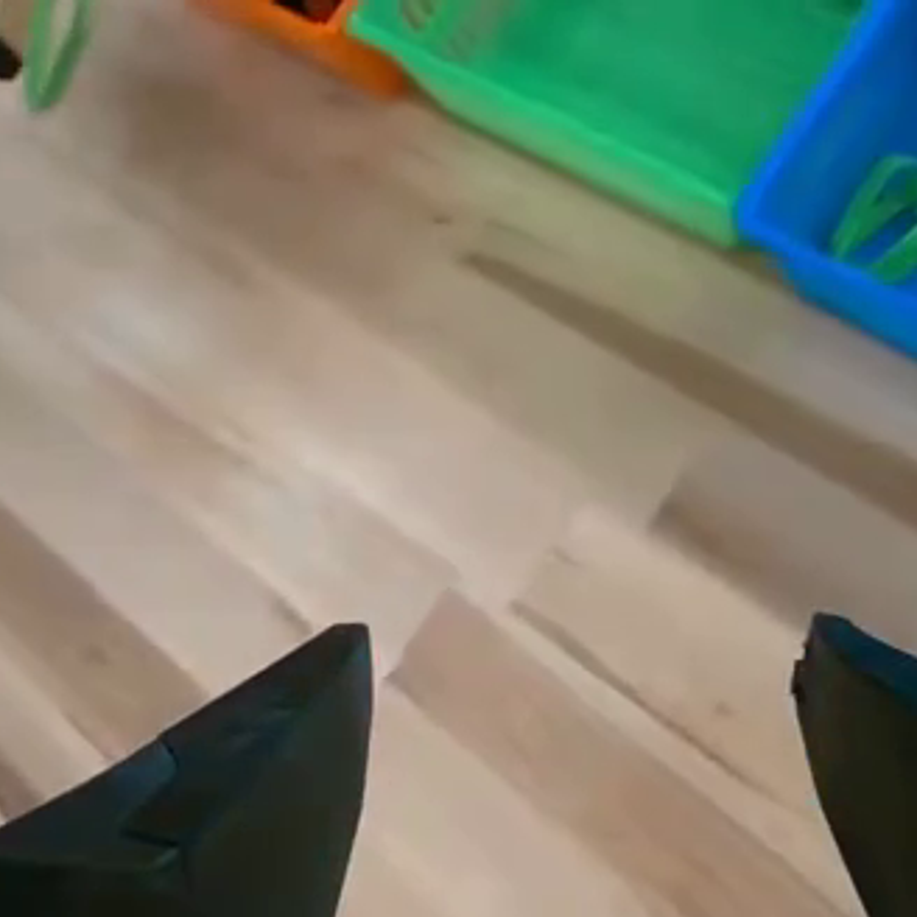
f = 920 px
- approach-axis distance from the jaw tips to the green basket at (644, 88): 255mm
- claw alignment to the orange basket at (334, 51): 72mm to the left, then 93mm up
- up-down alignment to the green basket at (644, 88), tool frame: 81mm up
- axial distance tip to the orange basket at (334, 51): 253mm
